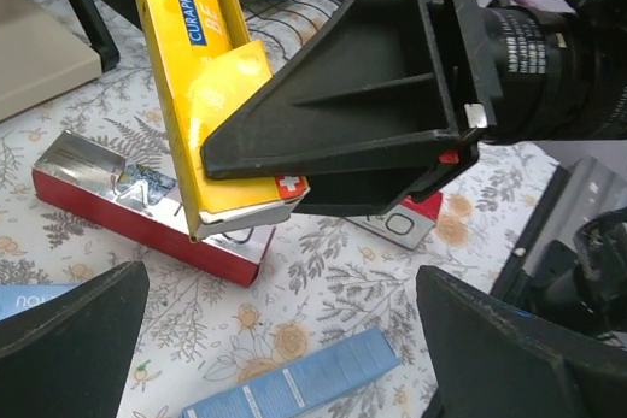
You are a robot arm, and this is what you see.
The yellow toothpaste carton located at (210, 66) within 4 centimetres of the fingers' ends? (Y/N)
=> N
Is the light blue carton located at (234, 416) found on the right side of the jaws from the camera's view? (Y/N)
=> N
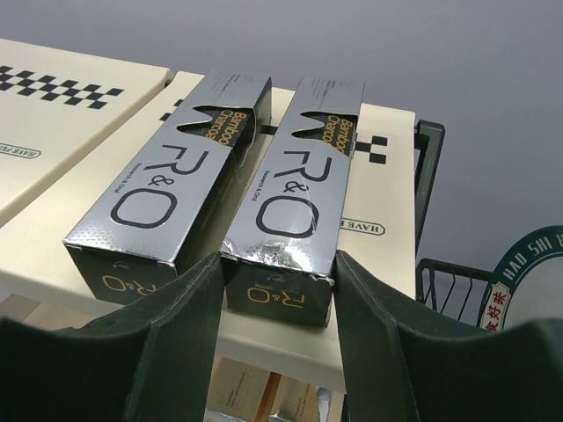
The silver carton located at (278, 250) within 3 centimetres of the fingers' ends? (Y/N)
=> Y
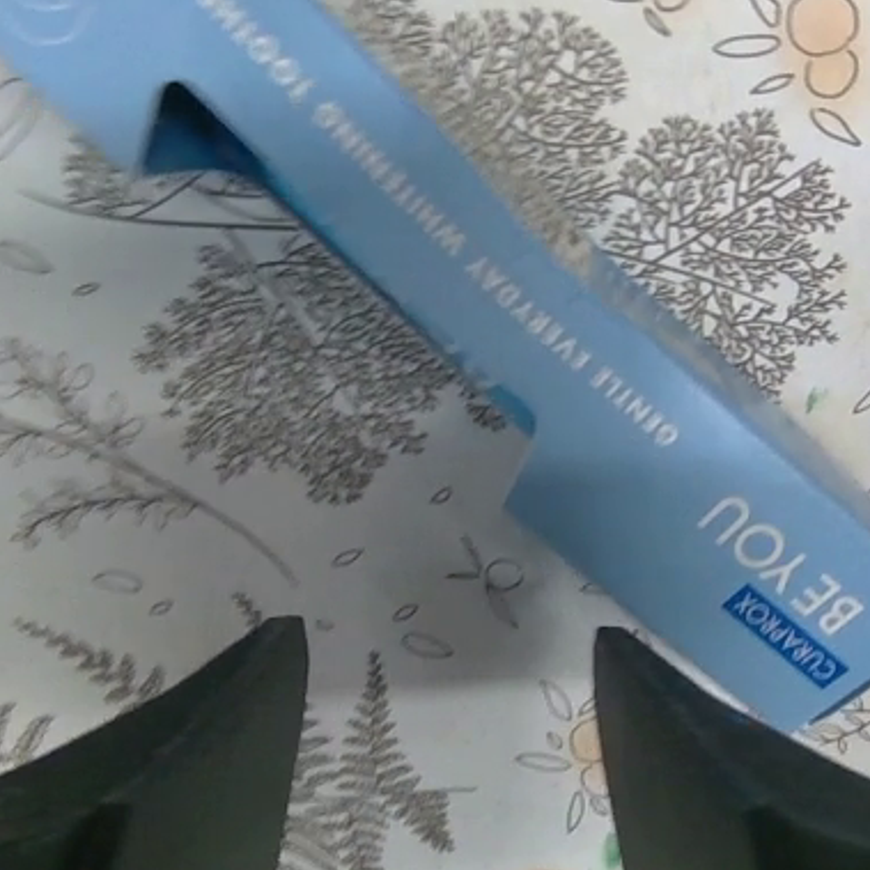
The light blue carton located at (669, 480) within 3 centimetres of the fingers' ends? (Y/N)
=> N
